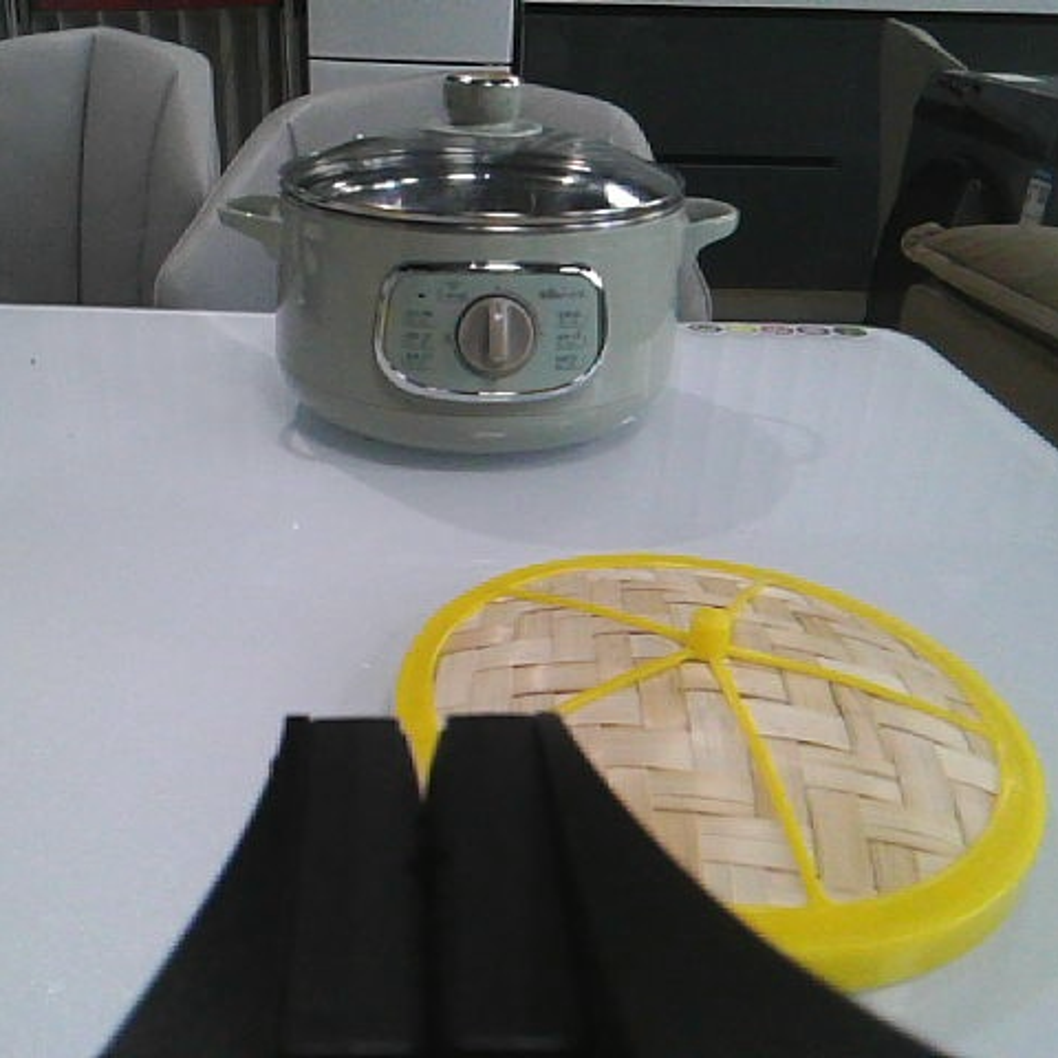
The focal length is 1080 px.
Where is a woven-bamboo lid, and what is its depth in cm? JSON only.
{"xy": [717, 752], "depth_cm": 34.7}
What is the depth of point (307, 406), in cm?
64.2
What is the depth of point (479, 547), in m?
0.536
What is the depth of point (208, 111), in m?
1.413
